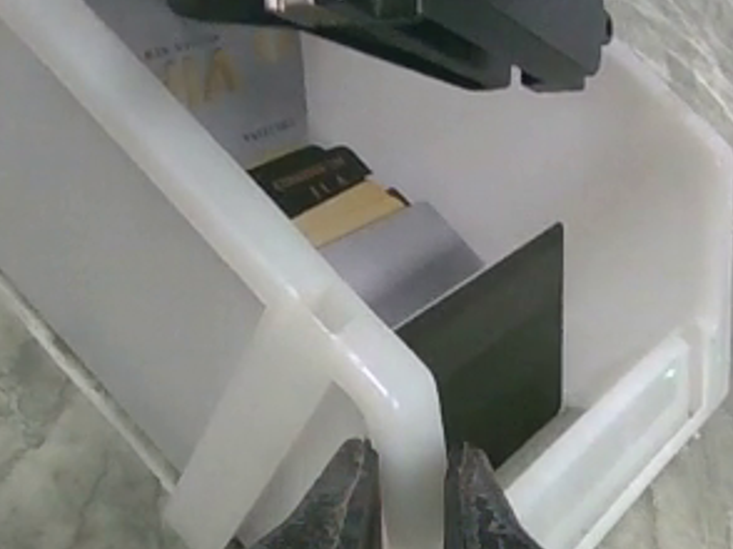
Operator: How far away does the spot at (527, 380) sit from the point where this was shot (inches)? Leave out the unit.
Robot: 8.6
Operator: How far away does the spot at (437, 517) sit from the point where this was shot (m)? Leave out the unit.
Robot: 0.141
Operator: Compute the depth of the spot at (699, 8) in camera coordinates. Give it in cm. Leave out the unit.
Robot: 44.0
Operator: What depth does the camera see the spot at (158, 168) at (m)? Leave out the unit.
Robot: 0.143
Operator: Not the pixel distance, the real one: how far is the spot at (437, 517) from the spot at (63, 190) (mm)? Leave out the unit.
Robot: 88
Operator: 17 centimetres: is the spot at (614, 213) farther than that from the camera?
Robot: yes
